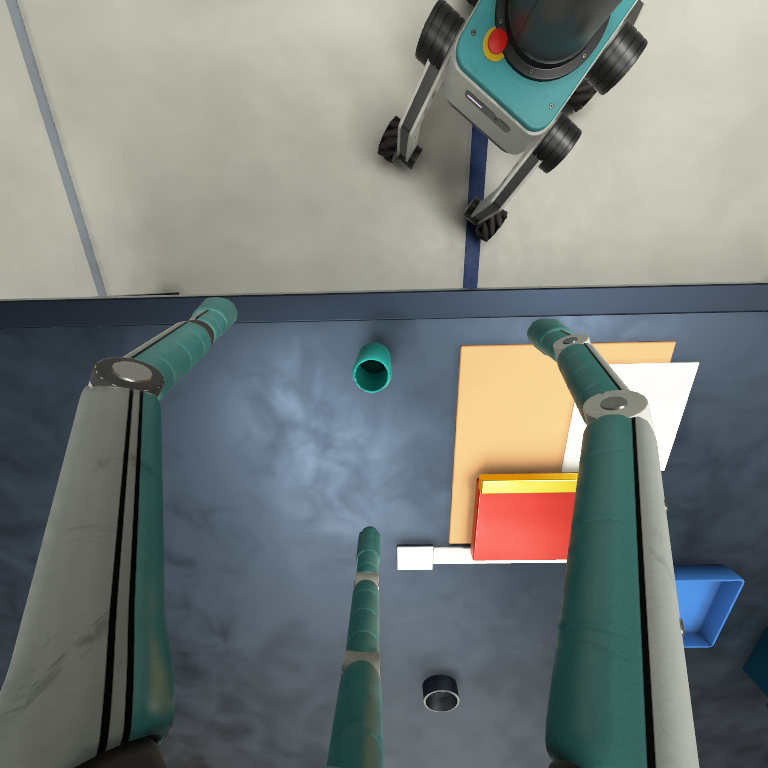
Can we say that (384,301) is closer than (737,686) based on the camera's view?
Yes

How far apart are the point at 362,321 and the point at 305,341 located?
2.28 inches

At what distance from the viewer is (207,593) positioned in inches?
15.68

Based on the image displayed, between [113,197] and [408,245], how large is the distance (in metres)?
0.957

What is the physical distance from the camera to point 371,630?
0.438 ft

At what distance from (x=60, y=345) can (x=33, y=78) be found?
123.3 centimetres

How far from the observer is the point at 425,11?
0.822 m

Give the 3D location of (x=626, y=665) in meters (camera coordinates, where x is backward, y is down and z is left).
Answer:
(-0.038, 0.036, -0.031)

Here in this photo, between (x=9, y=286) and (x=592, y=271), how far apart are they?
2020 mm

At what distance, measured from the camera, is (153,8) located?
2.704 ft

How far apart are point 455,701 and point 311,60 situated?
1.473 metres

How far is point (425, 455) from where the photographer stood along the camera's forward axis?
0.328 metres

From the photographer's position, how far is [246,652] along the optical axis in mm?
436

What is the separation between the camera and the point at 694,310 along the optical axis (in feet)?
0.893

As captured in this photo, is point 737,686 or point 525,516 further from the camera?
point 737,686

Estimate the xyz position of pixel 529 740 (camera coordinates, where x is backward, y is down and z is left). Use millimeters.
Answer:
(-503, 591, -241)

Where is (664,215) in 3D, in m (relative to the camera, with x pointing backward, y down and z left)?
(-0.976, -0.542, -0.902)

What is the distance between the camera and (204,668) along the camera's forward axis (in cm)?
44.8

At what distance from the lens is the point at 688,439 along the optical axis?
1.049ft

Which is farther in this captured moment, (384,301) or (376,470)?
(376,470)

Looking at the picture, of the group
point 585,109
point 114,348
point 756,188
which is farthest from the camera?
point 756,188

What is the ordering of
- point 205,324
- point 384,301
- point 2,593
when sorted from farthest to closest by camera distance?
point 2,593, point 384,301, point 205,324

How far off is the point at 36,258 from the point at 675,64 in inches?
81.25
